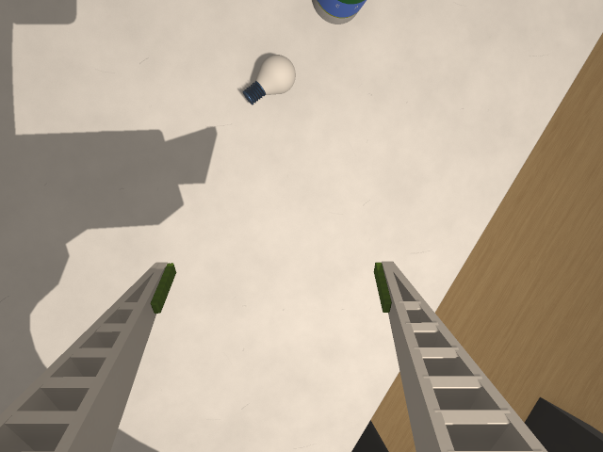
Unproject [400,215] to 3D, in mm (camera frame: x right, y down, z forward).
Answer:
(117, -13, 424)

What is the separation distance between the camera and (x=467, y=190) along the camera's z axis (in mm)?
436

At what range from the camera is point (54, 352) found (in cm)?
37.3

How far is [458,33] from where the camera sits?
41.1 cm

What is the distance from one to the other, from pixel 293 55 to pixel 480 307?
57.48 inches

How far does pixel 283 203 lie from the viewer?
397mm

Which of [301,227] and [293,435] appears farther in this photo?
[293,435]

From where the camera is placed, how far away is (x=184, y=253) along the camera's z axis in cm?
38.5

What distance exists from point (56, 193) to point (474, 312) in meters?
1.554

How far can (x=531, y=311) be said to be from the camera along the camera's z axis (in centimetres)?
156.1

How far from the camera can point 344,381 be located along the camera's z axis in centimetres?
43.6

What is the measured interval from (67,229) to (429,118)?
406mm

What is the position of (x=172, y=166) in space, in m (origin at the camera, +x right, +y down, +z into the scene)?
(-0.133, -0.062, 0.372)

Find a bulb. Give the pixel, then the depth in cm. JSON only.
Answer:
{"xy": [271, 78], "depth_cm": 34.8}

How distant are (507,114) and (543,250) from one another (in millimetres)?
1370

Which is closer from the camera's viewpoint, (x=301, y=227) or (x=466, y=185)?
(x=301, y=227)

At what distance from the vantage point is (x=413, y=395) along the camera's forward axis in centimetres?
9.1
